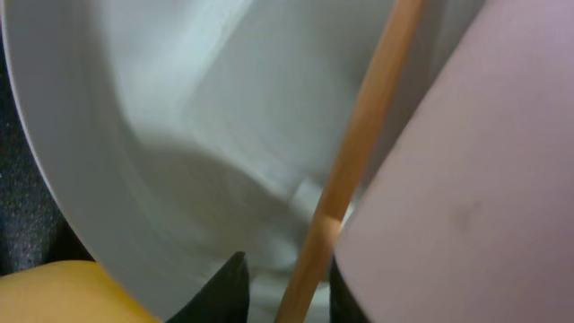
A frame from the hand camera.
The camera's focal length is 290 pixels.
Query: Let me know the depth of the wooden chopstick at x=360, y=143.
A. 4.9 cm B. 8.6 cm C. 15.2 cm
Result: B. 8.6 cm
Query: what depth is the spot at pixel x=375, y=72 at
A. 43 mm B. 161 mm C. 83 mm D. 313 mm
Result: C. 83 mm
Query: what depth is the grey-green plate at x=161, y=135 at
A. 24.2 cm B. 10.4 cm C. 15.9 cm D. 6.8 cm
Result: B. 10.4 cm
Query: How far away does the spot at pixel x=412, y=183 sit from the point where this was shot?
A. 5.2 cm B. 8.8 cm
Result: B. 8.8 cm
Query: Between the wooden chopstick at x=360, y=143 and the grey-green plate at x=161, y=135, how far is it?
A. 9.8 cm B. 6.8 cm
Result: B. 6.8 cm
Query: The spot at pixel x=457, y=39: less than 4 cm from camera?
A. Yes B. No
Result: B. No
